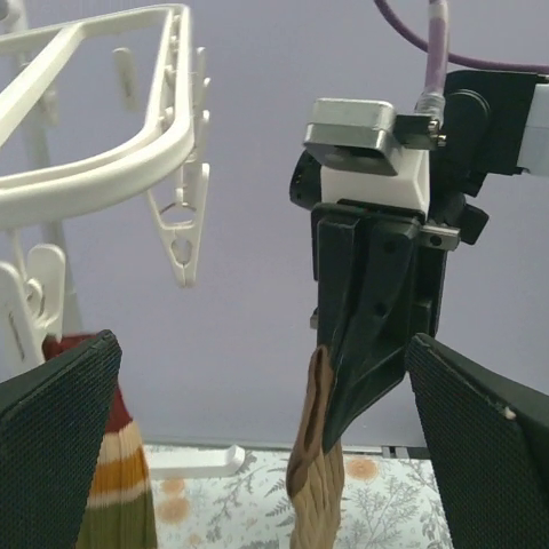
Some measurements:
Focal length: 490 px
Question: Reading the image from its top edge downward, does the tan sock near (315, 468) come before the white clip near (15, 300)?
Answer: No

Question: Sliding the white clip near (15, 300) straight sideways in the image until it meets the tan sock near (315, 468), which direction would it travel: right or left?
Answer: Right

Question: If a printed copy of the photo were rotated by 180 degrees once, where would the white clip near (15, 300) be, left or right?
Answer: Right

